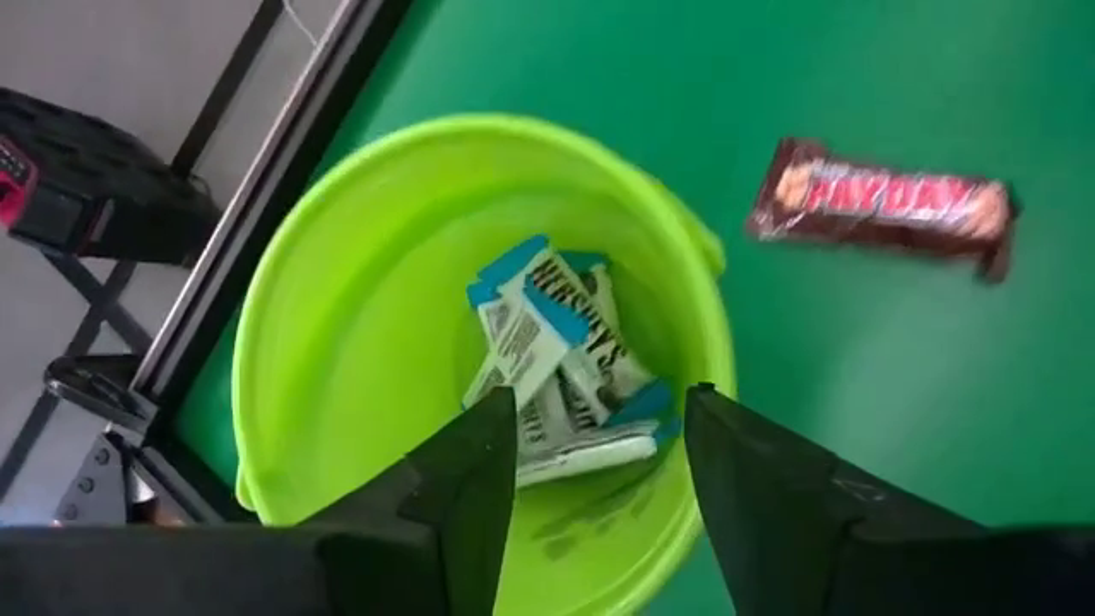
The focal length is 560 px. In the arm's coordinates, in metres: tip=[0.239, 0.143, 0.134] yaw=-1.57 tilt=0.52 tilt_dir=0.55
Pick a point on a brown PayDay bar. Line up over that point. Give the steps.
Brown PayDay bar: at (834, 199)
Where the gripper would land: (658, 389)
Offset right in the image ≈ 0.065 m
Offset up in the image ≈ 0.071 m
Image right, in the arm's axes = (cos(yaw), sin(yaw)) = (cos(-1.57), sin(-1.57)) = (0.001, -1.000)
Image up, in the arm's axes = (-sin(yaw), cos(yaw)) = (1.000, 0.001)
Move = offset right · image right + offset up · image up = 0.065 · (0.001, -1.000) + 0.071 · (1.000, 0.001) = (0.071, -0.065) m
Goal = tip + move = (0.239, 0.143) + (0.071, -0.065) = (0.310, 0.078) m
Distance to move = √(0.071² + (-0.065)²) = 0.096 m
Already lined up (within 0.02 m)? 0.096 ≥ 0.02, so no
